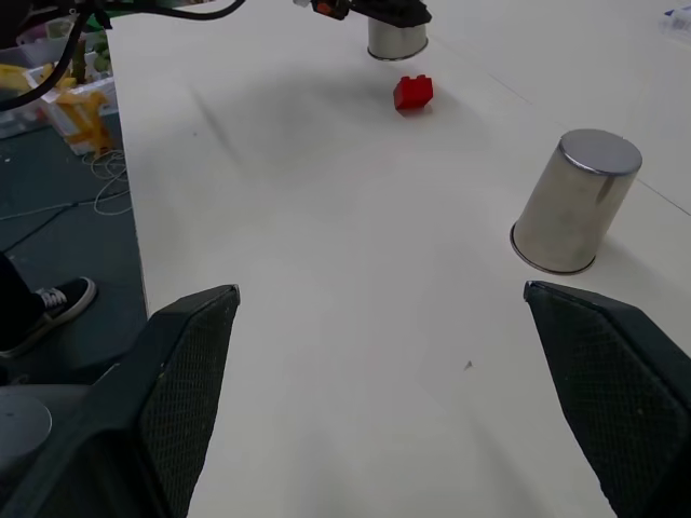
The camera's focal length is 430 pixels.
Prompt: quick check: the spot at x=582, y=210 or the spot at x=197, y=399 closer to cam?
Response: the spot at x=197, y=399

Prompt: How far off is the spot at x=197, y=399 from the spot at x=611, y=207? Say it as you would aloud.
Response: twenty-six centimetres

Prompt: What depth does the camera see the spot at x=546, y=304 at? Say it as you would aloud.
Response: ten centimetres

